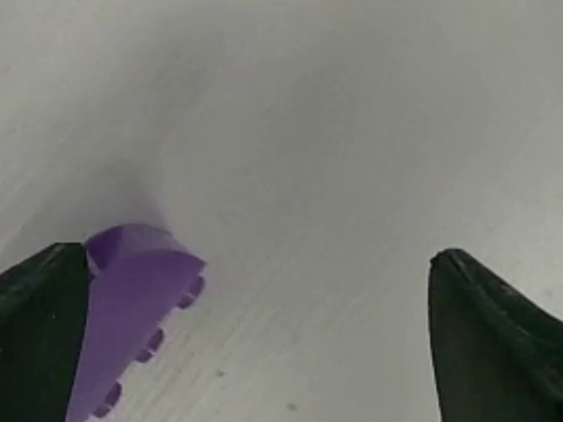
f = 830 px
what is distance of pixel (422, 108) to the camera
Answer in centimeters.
24.0 cm
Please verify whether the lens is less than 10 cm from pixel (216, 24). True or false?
False
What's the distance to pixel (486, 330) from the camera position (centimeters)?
10.7 cm
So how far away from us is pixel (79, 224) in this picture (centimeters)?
21.0 cm
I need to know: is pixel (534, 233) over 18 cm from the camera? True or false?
True
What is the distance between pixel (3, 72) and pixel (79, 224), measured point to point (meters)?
0.042 m
